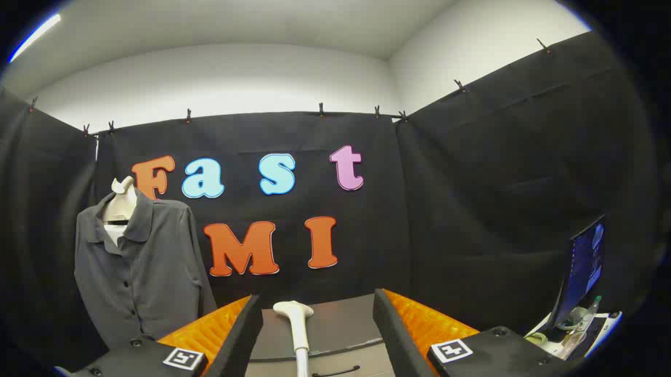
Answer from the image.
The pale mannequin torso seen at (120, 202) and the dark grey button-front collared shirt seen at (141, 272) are 230 mm apart.
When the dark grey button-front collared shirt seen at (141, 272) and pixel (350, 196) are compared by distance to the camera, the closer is the dark grey button-front collared shirt seen at (141, 272).
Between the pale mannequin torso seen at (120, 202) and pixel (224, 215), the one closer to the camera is the pale mannequin torso seen at (120, 202).
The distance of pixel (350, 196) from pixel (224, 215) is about 739 mm.
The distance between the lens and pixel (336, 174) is 1404 mm.
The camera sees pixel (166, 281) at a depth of 418 mm.
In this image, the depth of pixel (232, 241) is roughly 1105 mm.
